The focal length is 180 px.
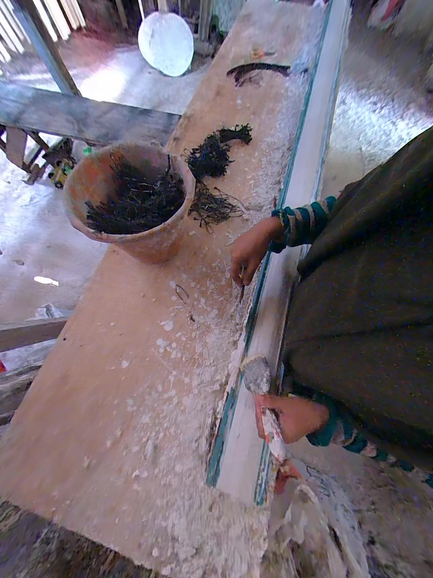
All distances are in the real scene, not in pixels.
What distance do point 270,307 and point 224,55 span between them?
53.18 inches

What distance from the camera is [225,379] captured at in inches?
17.54

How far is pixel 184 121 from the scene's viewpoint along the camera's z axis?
0.748m

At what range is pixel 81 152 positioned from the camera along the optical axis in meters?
1.613

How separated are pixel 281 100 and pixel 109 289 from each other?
1.035 m

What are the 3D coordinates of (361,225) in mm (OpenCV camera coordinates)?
(284, -124, 358)

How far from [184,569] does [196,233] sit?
2.455 ft

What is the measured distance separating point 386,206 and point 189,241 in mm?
467

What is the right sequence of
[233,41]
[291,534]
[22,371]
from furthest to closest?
[233,41] → [291,534] → [22,371]

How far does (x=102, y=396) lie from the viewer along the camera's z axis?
1.462 feet

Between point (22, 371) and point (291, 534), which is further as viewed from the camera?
point (291, 534)

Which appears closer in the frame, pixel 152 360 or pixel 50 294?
pixel 152 360

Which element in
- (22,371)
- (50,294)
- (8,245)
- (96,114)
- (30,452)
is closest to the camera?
(30,452)

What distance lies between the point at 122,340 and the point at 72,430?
0.721 feet

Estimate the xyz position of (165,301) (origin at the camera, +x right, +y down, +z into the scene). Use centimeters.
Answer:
(-14.7, 3.4, 51.9)

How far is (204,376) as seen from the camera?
0.454 m

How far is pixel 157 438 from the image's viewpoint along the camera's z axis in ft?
1.360

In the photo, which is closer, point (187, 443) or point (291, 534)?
point (187, 443)

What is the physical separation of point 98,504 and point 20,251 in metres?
1.818

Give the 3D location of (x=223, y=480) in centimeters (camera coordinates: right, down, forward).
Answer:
(1.4, 36.1, 34.4)

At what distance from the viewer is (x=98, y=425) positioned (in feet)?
1.402

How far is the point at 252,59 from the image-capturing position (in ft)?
2.793

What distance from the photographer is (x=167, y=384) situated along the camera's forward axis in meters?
0.447
